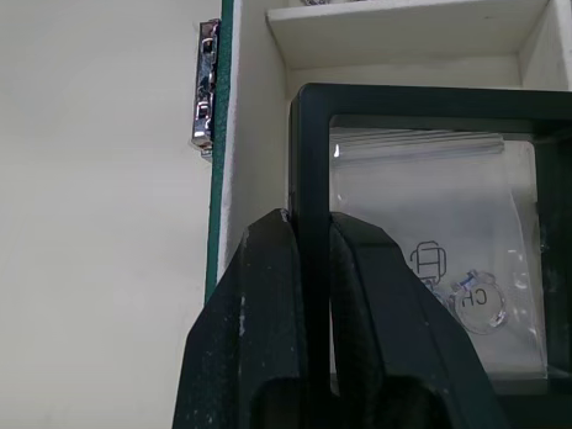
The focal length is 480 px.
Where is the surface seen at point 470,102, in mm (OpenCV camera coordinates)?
(37, -22, 97)

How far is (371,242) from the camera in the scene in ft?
0.271

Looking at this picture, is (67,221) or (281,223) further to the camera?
(67,221)

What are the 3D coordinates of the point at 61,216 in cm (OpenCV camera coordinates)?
(-8.5, 0.1, 18.0)

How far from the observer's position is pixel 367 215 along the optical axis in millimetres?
117

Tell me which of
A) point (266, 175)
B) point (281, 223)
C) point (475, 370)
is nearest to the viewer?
point (475, 370)

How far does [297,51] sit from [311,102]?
5.9cm

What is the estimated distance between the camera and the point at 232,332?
0.217 feet

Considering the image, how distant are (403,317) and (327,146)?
0.041 m

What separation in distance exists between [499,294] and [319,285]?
43mm

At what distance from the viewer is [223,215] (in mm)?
99

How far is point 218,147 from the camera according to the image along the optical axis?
0.106m

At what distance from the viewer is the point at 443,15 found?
127 mm

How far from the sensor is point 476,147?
11.1 centimetres

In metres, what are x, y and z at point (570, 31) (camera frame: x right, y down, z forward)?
(0.068, -0.043, 0.114)

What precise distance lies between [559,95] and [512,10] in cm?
3.9

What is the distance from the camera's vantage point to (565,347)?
10.5 cm

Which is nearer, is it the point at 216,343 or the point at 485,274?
the point at 216,343

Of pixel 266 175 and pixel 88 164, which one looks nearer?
pixel 266 175

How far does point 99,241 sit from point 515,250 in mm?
136

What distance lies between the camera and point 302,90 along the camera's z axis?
96mm

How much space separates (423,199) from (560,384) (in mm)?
45

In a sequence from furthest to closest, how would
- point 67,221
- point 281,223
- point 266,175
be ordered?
point 67,221 > point 266,175 > point 281,223
